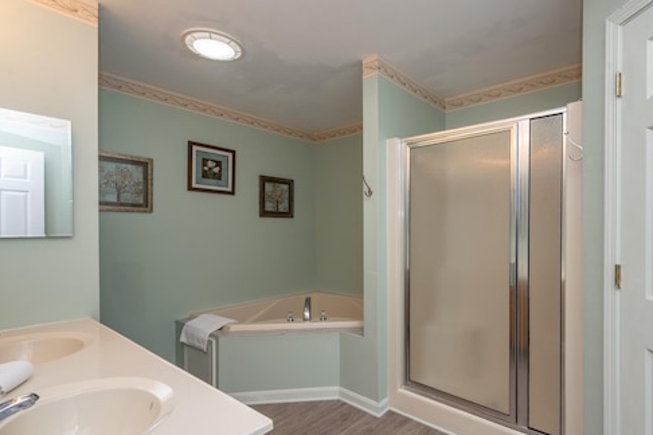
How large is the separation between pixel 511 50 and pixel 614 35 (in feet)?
3.05

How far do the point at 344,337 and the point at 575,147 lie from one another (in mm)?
1785

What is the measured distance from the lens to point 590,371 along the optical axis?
1226 mm

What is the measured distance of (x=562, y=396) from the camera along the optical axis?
151 cm

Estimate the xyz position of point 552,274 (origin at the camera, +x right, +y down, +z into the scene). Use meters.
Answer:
(1.12, 0.28, 1.56)

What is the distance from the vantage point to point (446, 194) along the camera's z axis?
6.62ft

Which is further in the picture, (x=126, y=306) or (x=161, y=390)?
(x=126, y=306)

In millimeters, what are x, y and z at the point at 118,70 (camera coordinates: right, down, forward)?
(-1405, -1002, 2468)

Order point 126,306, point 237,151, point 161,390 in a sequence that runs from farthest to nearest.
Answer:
point 237,151 > point 126,306 > point 161,390

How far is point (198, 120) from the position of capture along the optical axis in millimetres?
2972

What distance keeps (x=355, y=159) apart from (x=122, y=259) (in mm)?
2218

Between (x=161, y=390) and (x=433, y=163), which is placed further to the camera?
(x=433, y=163)

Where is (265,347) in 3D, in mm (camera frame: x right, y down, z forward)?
(-412, 907, 2341)

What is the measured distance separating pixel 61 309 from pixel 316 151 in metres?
2.79

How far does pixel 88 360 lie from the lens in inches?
43.4

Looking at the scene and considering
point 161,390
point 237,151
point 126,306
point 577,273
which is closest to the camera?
point 161,390

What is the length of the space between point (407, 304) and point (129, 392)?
167 centimetres

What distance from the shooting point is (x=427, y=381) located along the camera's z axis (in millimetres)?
2061

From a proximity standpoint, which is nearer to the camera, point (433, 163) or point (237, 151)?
point (433, 163)

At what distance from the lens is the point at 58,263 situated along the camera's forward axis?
5.20ft

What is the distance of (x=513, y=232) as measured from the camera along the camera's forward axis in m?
1.71

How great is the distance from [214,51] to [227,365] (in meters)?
2.03

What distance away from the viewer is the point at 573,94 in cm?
221
